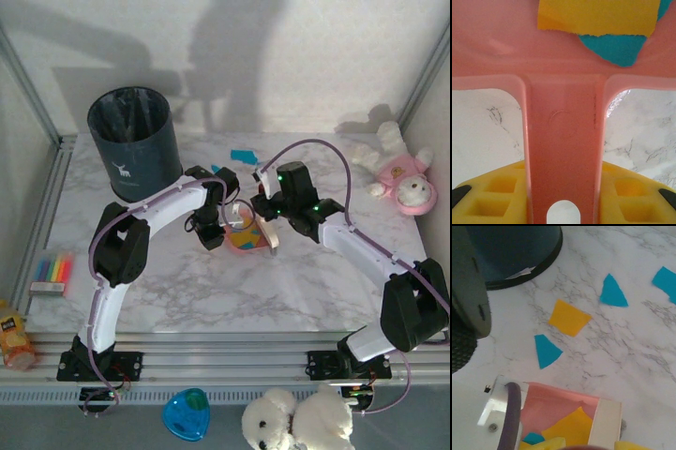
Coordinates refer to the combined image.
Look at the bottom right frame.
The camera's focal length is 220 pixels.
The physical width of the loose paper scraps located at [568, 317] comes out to 5.3 centimeters.
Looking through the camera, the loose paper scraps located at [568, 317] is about 33.1 centimeters away.
